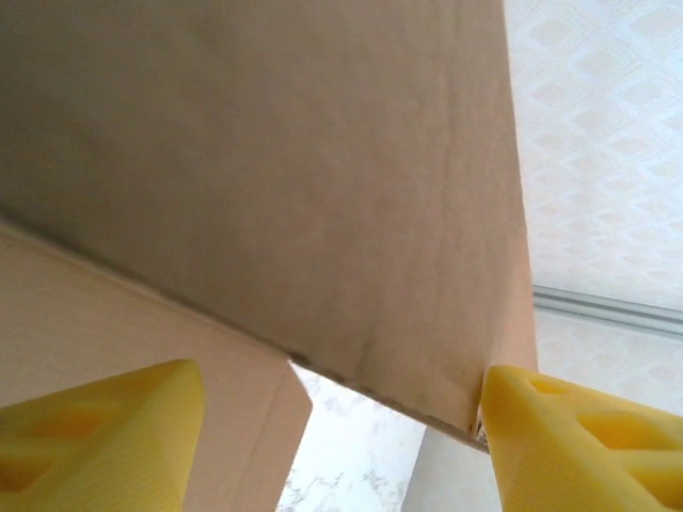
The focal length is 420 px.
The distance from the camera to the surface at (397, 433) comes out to 21 inches.
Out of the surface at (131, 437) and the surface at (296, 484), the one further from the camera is the surface at (296, 484).
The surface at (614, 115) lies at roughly 15 inches from the camera.
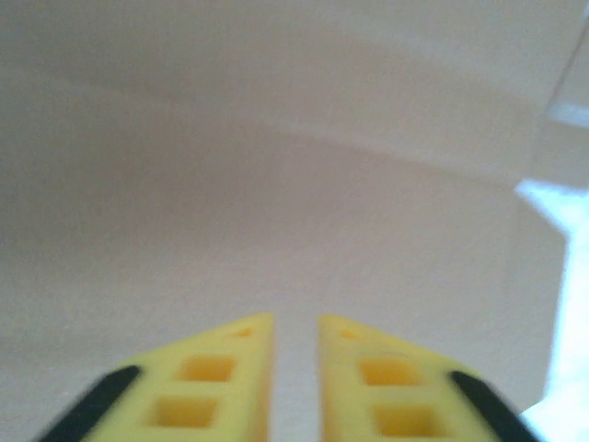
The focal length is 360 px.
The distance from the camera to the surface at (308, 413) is 7 inches.
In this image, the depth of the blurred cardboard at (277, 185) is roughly 7 inches.
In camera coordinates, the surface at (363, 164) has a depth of 7 inches.
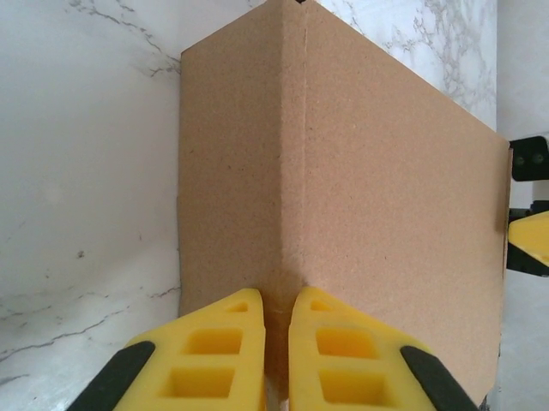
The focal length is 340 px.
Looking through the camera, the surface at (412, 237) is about 6 inches away.
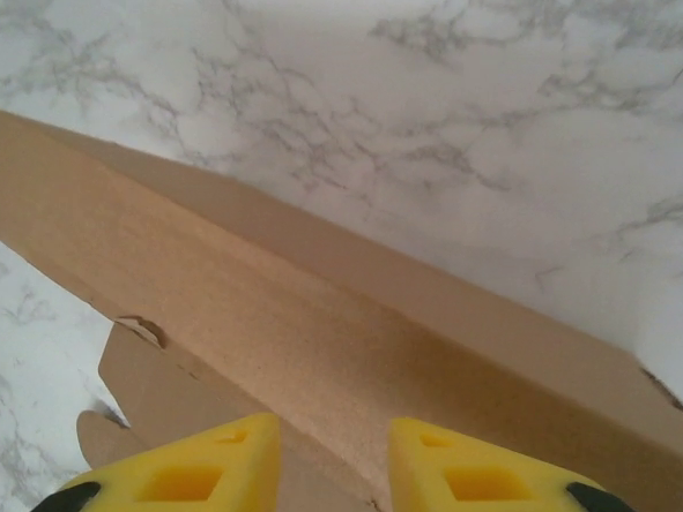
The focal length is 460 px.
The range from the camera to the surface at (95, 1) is 17 inches.
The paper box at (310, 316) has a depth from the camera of 5 inches.
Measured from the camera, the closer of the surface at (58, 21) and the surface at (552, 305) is the surface at (552, 305).
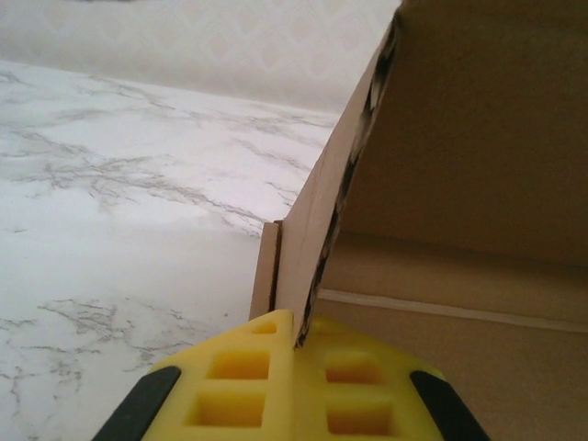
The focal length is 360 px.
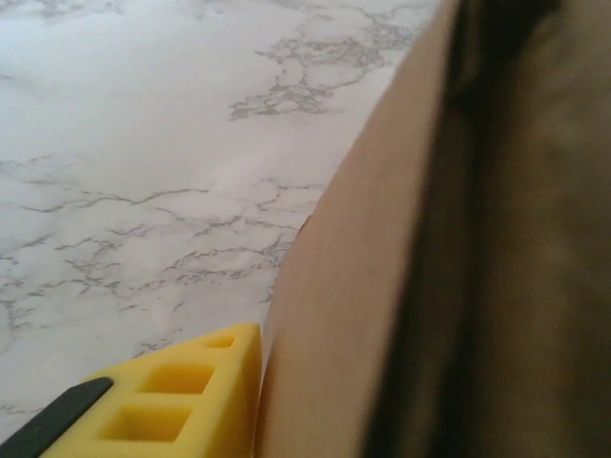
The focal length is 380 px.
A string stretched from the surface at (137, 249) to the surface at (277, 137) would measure 4 inches.
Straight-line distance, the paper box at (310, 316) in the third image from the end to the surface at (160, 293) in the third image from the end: 2 inches.
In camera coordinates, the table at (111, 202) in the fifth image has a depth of 10 inches.
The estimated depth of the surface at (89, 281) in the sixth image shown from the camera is 7 inches.
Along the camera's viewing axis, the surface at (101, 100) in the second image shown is 5 inches out.
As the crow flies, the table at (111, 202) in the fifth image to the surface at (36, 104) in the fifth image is 7 inches.
